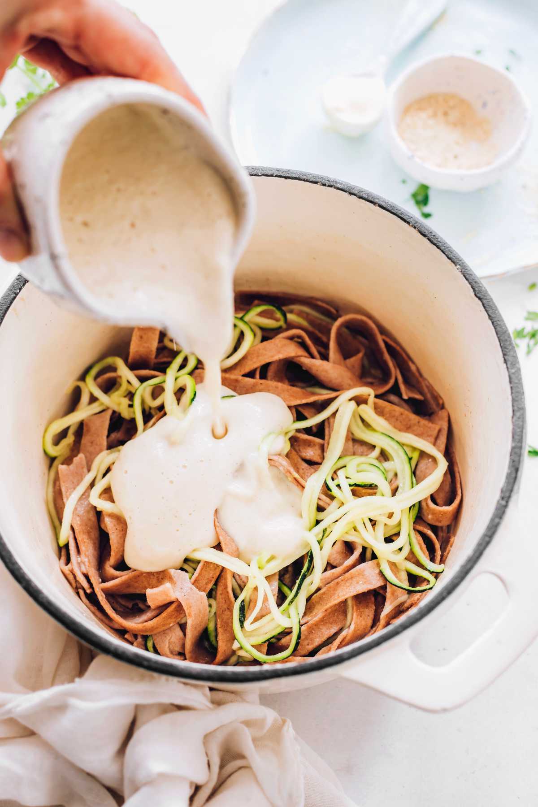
Q: Next: depth of the ground spice in bowl at pixel (448, 132) minus depth of the point at (187, 614). (in inches) Just the number.
A: 5.4
Q: Next: depth of the point at (331, 382) minus depth of the point at (475, 674). (in inches) Just the number.
A: 4.4
Q: Distance from the point at (331, 382) to the ground spice in bowl at pixel (448, 132), in inches? Just the number.
A: 6.5
Q: Estimate the camera's range to the small white bowl at pixel (481, 97). (in inches) Just the number.
A: 21.9
Q: How far is the point at (366, 159) from me, looking through this camera, in inches? Just the number.
A: 22.0
Q: If I drew a straight line from the small white bowl at pixel (481, 97) to the point at (366, 159), how long would it be, in inches? Just the number.
A: 2.6
